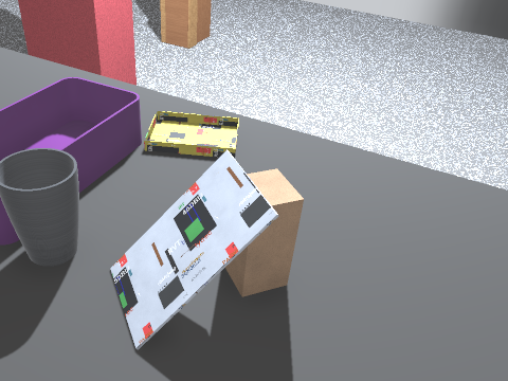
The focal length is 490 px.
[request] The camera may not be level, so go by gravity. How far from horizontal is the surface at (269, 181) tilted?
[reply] 0 deg
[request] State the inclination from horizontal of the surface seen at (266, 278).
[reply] 90 deg
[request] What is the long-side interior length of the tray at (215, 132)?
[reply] 16.7 centimetres
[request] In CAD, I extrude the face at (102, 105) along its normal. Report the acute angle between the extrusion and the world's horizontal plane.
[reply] 0 deg
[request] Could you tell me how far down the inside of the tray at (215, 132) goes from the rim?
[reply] 2.0 centimetres
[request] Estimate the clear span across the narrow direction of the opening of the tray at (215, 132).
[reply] 12.2 centimetres
